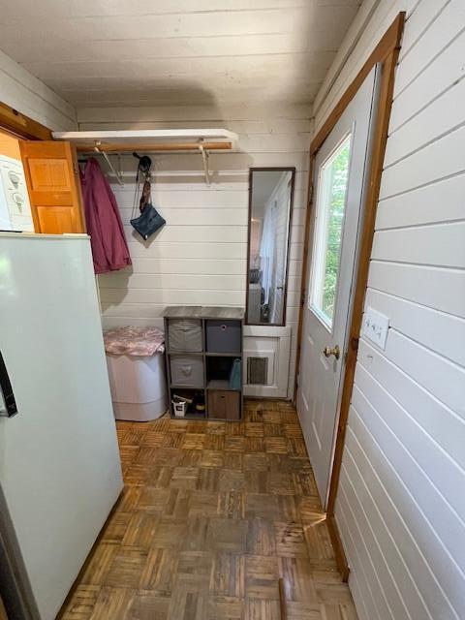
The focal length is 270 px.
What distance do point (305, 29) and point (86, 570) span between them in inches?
108

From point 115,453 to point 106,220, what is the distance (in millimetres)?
1630

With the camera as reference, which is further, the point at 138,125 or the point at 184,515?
the point at 138,125

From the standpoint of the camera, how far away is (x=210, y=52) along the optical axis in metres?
1.43

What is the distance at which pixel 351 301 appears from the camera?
115 cm

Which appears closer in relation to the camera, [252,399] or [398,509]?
[398,509]

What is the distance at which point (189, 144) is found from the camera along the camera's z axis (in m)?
1.81

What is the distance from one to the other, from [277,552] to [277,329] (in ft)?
4.81

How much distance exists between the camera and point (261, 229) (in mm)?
2184

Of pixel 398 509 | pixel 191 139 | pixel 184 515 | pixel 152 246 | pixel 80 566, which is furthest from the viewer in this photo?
pixel 152 246

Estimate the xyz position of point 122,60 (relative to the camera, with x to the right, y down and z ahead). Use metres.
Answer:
(-0.62, -1.41, 1.50)

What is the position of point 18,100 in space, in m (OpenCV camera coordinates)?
(-1.29, -1.26, 1.60)

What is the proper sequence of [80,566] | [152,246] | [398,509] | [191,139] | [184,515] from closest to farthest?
1. [398,509]
2. [80,566]
3. [184,515]
4. [191,139]
5. [152,246]

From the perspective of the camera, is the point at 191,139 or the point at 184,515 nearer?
the point at 184,515

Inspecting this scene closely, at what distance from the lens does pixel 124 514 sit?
4.81ft

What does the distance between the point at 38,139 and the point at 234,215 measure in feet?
4.62

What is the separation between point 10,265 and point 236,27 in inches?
58.0

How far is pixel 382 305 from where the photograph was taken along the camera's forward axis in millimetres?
940

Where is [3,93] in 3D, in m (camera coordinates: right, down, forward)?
(-1.30, -1.22, 1.50)

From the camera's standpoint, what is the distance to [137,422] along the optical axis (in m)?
2.24

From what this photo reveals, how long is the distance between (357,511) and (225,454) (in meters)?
1.01

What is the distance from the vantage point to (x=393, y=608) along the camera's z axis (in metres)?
0.81

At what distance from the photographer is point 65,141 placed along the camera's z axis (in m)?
1.77
